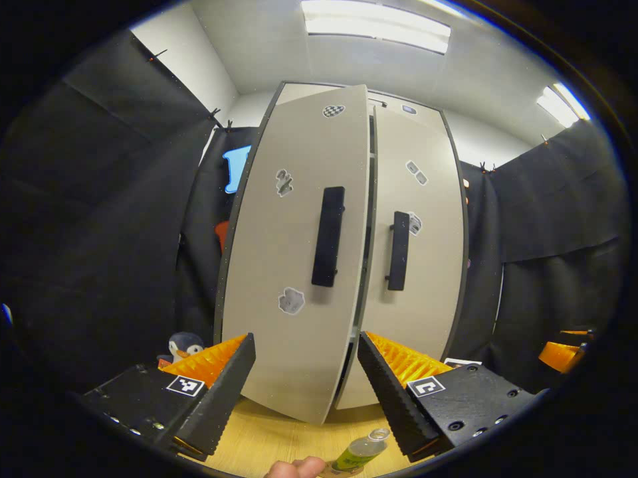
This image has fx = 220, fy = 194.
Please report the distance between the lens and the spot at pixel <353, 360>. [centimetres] approximately 30 cm
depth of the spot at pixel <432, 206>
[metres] approximately 0.37 m
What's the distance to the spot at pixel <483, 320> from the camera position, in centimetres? approximately 84 cm
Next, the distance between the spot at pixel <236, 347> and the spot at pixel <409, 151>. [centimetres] approximately 44 cm
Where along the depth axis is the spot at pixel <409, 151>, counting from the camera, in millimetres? approximately 366 mm
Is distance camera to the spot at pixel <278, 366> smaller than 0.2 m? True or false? false
